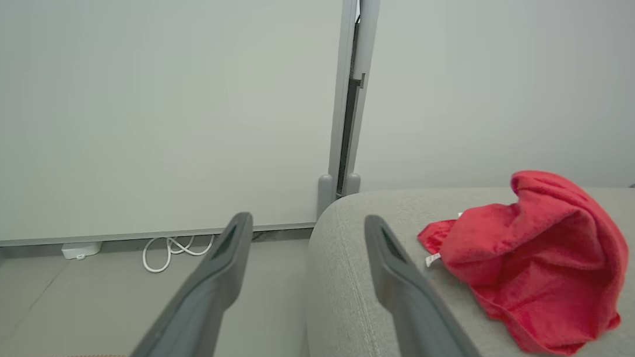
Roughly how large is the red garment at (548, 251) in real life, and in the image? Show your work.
Real span ≈ 12.8 cm
Edge pixels: (485, 310), (598, 205)
Span in the image = √((598 − 485)² + (310 − 205)²) = 154 px
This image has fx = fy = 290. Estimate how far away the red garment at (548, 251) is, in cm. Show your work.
Distance from the camera = focal length × real span ÷ span in the image = 290 × 12.8 ÷ 154 = 24.1 cm
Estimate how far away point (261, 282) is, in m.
0.78
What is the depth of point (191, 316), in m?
0.07
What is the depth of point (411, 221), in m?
0.41
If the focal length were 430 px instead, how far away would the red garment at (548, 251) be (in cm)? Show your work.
Distance from the camera = focal length × real span ÷ span in the image = 430 × 12.8 ÷ 154 = 35.7 cm
